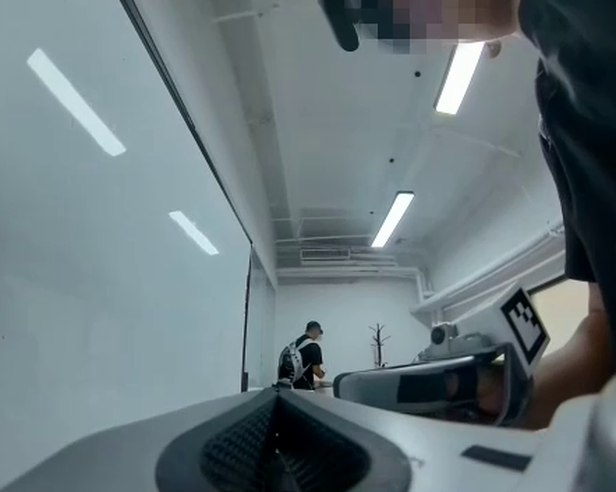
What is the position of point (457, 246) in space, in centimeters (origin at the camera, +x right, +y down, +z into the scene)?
(267.1, -8.4, 346.6)

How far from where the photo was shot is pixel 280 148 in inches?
95.56

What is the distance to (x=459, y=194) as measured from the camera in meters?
3.08

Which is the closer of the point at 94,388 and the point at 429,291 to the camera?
the point at 94,388

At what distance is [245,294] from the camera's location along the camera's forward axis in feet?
2.71

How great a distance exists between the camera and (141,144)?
0.29 metres

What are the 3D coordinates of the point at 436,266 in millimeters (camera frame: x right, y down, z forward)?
(2599, 342, 3987)

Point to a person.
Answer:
(307, 356)

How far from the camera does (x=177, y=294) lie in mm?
376

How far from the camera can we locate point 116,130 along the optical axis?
0.23 m

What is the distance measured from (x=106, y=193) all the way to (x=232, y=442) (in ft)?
1.10

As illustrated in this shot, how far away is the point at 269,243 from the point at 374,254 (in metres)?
2.09

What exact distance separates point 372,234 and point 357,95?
8.013 ft

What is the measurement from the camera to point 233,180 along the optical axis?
6.016ft

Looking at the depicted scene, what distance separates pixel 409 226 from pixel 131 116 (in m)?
4.14

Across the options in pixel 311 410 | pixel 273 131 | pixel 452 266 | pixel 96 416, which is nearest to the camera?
pixel 311 410

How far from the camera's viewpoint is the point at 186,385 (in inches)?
13.81

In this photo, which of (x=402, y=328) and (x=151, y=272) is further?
(x=402, y=328)
